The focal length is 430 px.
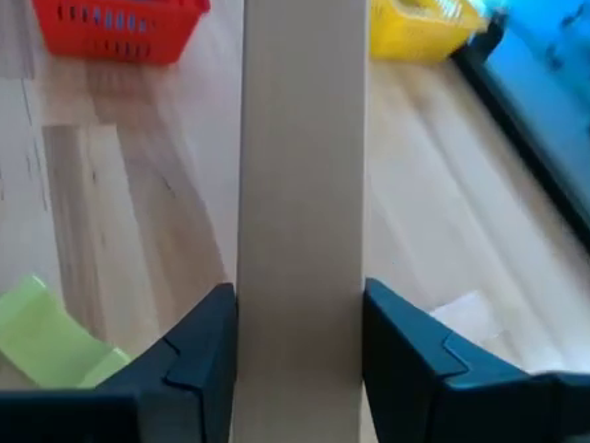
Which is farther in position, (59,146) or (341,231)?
(59,146)

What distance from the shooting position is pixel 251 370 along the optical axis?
92 mm

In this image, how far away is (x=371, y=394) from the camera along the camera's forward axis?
0.279ft

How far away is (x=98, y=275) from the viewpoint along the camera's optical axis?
0.22 meters

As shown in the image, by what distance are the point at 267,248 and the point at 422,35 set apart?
15.40 inches

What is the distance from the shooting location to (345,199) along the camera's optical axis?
9.7 cm

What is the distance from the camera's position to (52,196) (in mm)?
229

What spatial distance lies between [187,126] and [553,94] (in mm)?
2852

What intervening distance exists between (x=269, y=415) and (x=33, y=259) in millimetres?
176

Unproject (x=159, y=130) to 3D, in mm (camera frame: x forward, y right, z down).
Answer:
(284, -92, -62)

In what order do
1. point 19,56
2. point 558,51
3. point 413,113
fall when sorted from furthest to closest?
point 558,51 → point 413,113 → point 19,56

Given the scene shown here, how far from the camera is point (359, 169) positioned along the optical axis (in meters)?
0.10

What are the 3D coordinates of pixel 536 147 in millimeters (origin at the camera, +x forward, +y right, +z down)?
(432, 227, -70)

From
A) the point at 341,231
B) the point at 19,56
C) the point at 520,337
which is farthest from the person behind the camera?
the point at 520,337

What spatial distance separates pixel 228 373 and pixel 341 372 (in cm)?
2.6

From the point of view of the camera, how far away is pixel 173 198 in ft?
0.85

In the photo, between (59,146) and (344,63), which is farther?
(59,146)

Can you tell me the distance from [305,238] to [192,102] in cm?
24.4

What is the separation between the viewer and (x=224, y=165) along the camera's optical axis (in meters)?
0.29

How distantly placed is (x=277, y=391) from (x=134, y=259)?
164 mm

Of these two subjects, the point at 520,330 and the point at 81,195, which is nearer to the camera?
the point at 81,195

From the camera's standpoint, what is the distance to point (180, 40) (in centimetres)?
30.1

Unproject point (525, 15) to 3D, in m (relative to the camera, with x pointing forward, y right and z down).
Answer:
(3.013, 1.518, -1.369)
